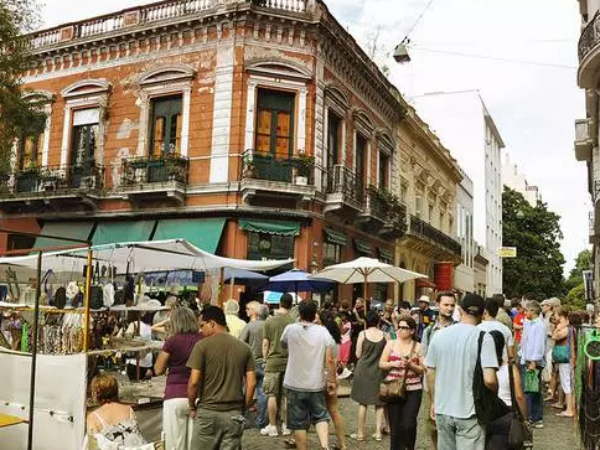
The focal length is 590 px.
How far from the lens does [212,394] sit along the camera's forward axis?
16.2 feet

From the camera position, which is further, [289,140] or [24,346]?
[289,140]

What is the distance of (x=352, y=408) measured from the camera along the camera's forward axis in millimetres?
10195

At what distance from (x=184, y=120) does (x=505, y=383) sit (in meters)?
14.6

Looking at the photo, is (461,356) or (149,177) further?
(149,177)

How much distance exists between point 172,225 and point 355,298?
7.52 m

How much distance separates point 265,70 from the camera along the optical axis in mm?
17973

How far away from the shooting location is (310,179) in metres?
17.9

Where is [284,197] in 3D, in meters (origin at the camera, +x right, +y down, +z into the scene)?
(-0.46, -0.80, 17.40)

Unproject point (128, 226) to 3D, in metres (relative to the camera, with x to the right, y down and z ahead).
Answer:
(-5.42, 0.04, 18.37)

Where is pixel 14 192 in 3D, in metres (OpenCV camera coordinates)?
(-9.78, -1.11, 19.69)

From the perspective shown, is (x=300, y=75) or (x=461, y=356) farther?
(x=300, y=75)

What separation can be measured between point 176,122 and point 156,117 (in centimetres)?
87

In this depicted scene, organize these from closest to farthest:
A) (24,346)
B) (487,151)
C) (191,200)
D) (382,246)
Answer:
(24,346) < (191,200) < (382,246) < (487,151)

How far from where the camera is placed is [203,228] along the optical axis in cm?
1733

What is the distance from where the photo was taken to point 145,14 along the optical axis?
19399mm

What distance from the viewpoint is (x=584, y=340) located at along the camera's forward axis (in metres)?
7.03

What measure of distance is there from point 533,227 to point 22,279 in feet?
150

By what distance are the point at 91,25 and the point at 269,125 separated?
774 centimetres

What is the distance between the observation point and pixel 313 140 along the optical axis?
1825 cm

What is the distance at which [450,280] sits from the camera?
3333 cm

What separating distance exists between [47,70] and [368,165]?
40.4 feet

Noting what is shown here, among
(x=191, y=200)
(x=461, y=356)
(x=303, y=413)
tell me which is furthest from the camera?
(x=191, y=200)
